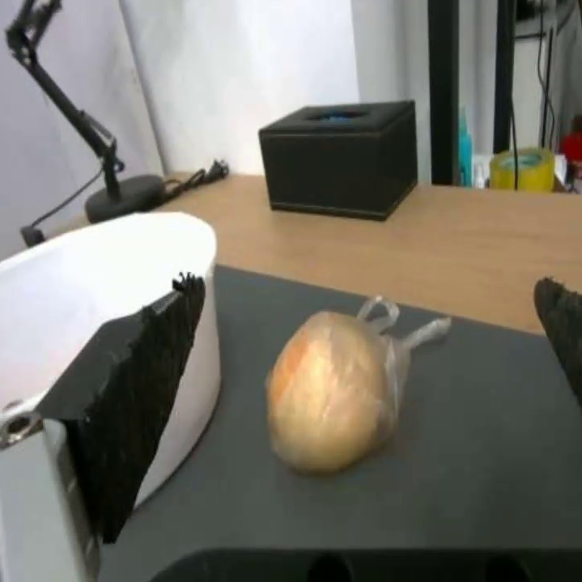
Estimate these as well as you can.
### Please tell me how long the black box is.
22.6cm.

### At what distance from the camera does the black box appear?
52.9cm.

